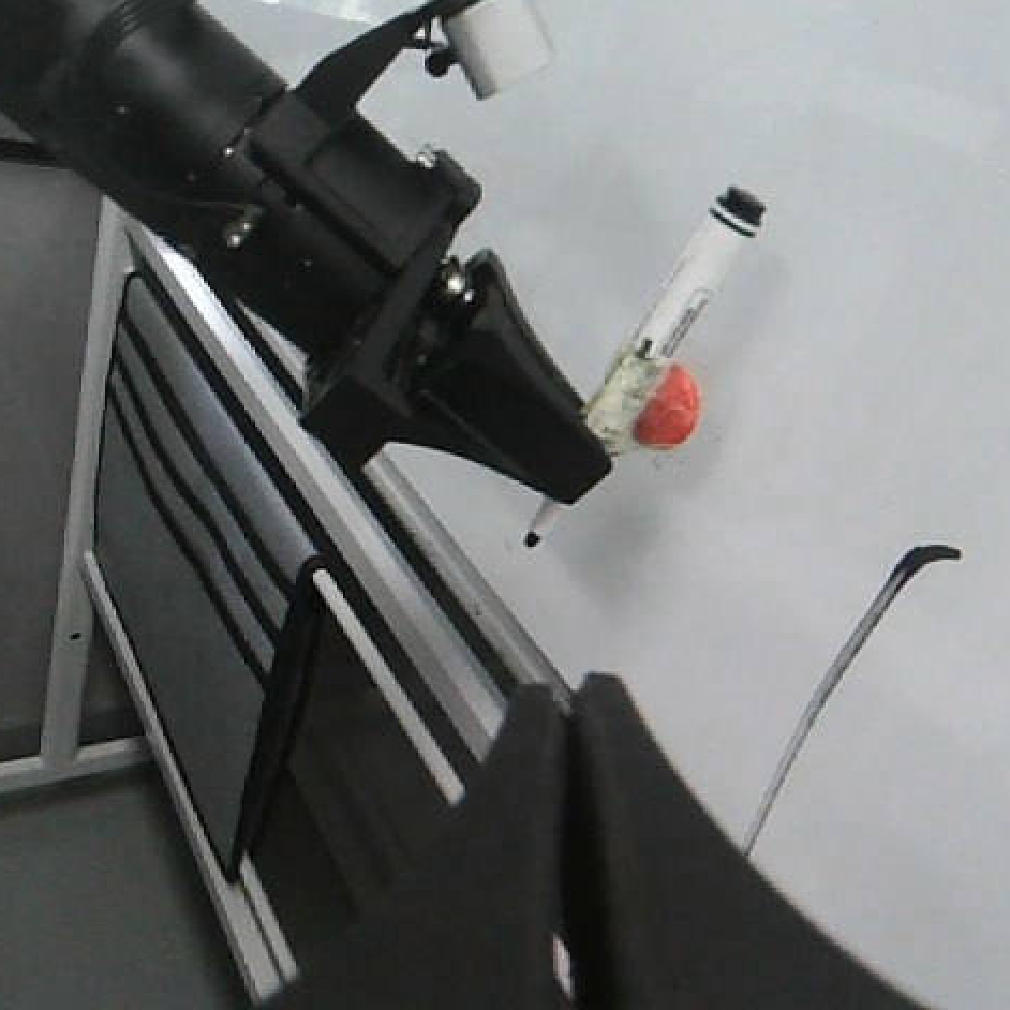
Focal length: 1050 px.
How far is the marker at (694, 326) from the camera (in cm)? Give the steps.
Real size ≈ 8.7 cm
Opposite edges: (620, 452), (765, 207)
Size in the image = √((765 - 620)² + (452 - 207)²) = 285 px
Depth = focal length · real size / size in the image = 1050 · 8.7 / 285 = 32.1 cm
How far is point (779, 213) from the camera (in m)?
0.33
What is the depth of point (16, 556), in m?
1.04
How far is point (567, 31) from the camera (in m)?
0.40
